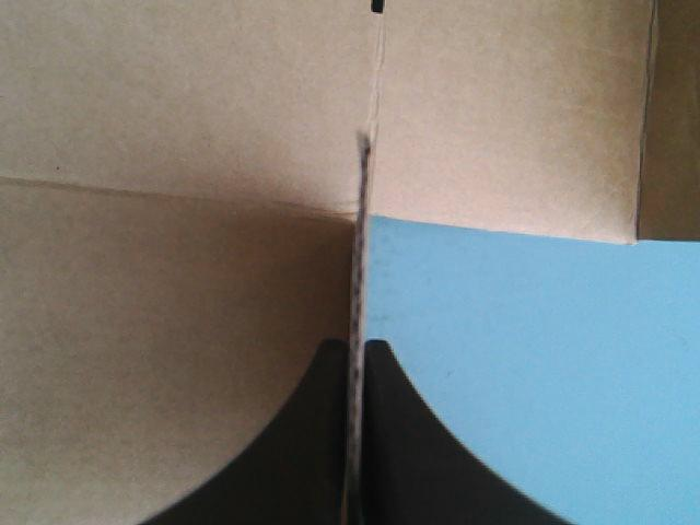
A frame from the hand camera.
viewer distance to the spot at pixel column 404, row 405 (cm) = 9.0
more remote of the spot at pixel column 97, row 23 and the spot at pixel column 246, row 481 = spot at pixel column 97, row 23
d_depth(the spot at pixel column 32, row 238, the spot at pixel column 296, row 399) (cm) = 7.8
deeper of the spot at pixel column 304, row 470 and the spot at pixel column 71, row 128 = spot at pixel column 71, row 128
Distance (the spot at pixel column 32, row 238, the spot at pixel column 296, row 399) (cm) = 12.2
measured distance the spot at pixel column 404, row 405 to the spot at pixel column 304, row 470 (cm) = 2.4
